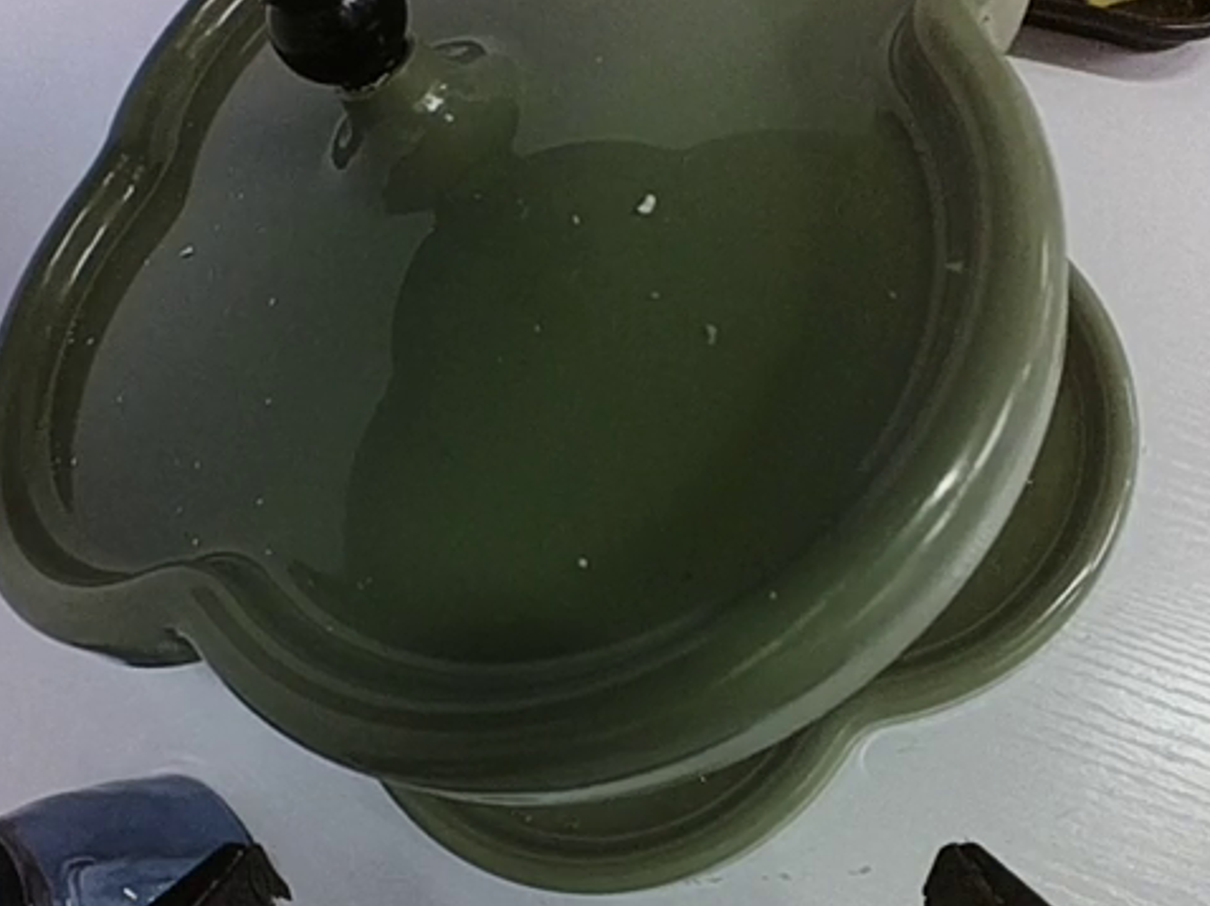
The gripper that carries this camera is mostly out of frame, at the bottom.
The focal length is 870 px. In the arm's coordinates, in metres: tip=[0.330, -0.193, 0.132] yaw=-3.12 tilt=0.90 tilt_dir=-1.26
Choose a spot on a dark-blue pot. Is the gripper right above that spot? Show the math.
Dark-blue pot: at (74, 864)
Where the gripper would land: (778, 845)
Gap right in the picture ~ -0.184 m
Gap up in the picture ~ -0.018 m
Picture right, in the arm's axes = (cos(yaw), sin(yaw)) = (cos(-3.12), sin(-3.12)) = (-1.000, -0.022)
Picture up, in the arm's axes = (-sin(yaw), cos(yaw)) = (0.022, -1.000)
Move = gap right * picture right + gap up * picture up = -0.184 * (-1.000, -0.022) + (-0.018) * (0.022, -1.000) = (0.184, 0.022) m
New position = tip + move = (0.330, -0.193) + (0.184, 0.022) = (0.514, -0.171) m
Length of the move = sqrt(0.184**2 + 0.022**2) = 0.185 m
Lined up (within 0.02 m)? 0.185 >= 0.02, so no
